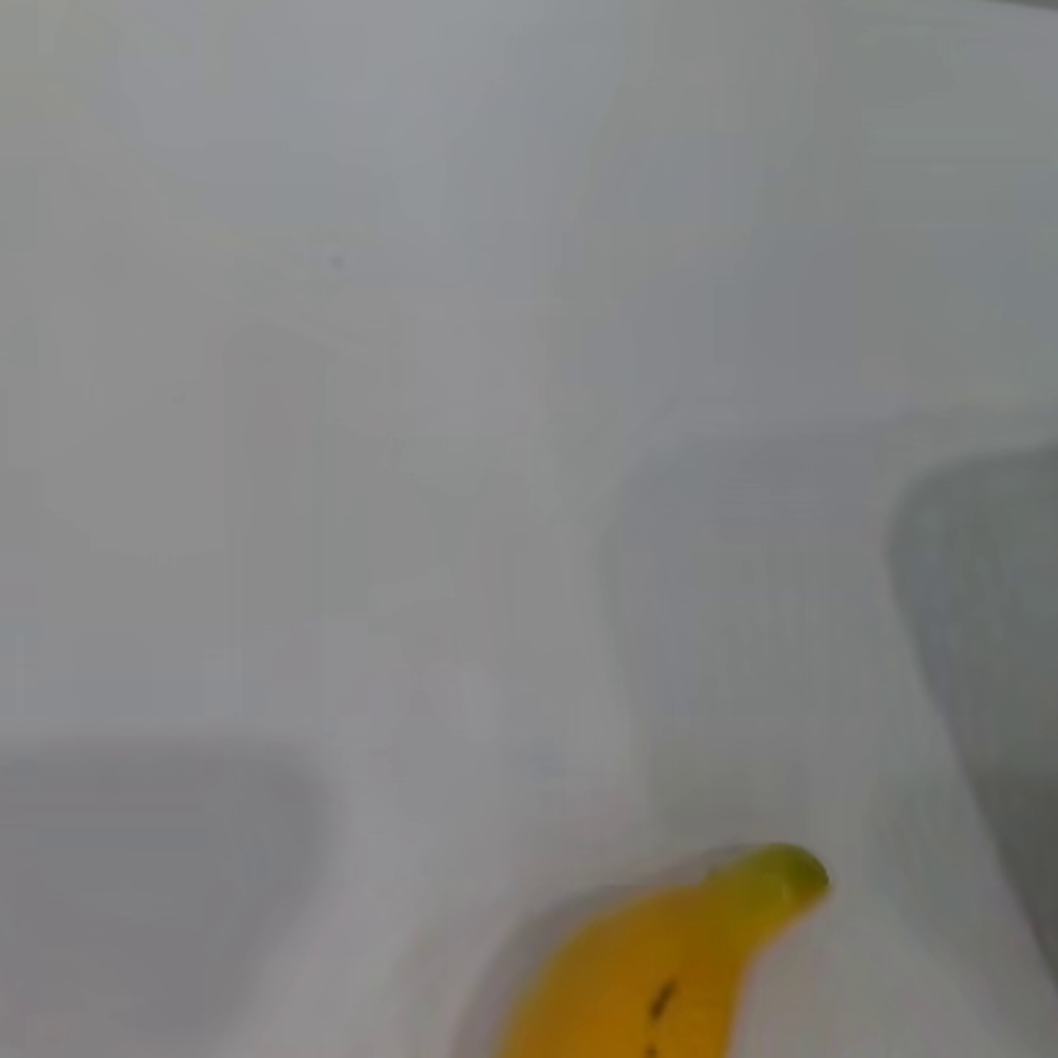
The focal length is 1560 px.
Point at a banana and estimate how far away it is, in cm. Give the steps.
Location: (616, 1036)
Endpoints: (563, 947), (729, 1029)
Apparent span = √((729 - 563)² + (1029 - 947)²) = 185 px
Real span ≈ 3.0 cm
Distance = focal length · real span / apparent span = 1560 · 3.0 / 185 = 25.3 cm
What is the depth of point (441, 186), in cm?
38.8
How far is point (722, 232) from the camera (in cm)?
39.8
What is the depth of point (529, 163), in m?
0.397
